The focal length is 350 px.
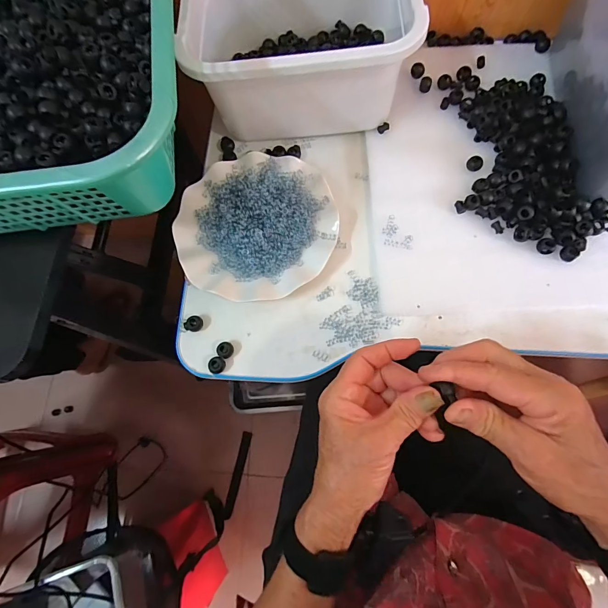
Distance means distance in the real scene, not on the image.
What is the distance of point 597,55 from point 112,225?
1.997 feet

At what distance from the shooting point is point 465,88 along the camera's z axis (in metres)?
0.454

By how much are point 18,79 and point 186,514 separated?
0.932 meters

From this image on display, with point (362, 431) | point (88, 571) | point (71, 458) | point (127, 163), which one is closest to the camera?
point (127, 163)

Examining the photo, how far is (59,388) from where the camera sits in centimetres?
106.4

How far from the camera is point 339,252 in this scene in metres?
0.413

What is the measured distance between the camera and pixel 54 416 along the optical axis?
101.2 cm

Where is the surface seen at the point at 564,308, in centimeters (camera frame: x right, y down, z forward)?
(28.0, 0.5, 38.2)

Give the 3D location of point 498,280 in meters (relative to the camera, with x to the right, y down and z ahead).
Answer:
(0.212, -0.025, 0.386)

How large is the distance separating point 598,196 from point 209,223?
428 mm

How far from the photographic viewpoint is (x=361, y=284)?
399 millimetres

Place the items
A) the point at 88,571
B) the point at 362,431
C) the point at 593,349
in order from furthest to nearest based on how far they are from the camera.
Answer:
1. the point at 88,571
2. the point at 593,349
3. the point at 362,431

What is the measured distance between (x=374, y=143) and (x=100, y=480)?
0.989 metres

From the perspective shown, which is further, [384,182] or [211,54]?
[211,54]

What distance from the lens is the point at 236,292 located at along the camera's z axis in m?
0.381

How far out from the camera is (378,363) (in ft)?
0.938

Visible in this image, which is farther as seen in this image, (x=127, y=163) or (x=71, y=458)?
(x=71, y=458)

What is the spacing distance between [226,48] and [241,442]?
2.924 feet

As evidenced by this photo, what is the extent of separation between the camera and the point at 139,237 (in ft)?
1.798

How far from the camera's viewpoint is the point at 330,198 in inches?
16.20

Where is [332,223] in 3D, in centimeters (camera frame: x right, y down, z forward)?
(3.3, -9.2, 40.6)

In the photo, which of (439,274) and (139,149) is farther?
(439,274)

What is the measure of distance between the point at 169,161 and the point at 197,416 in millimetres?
855
